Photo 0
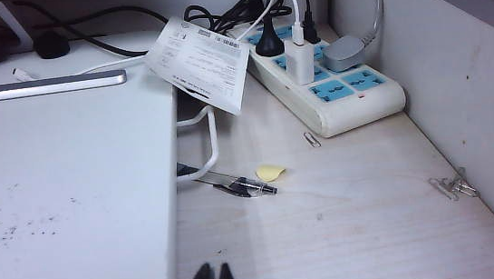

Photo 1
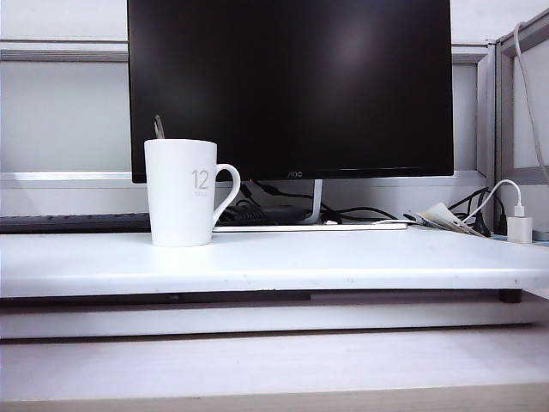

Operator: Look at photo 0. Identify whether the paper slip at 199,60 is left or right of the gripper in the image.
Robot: Left
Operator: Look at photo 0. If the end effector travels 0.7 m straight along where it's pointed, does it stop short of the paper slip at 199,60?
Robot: No
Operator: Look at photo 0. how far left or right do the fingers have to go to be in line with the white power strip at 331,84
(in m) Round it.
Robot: 0.09 m right
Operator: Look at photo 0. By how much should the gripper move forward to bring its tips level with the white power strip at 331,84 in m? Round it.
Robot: 0.34 m
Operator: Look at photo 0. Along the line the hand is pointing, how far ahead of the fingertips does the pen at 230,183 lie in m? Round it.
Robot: 0.23 m
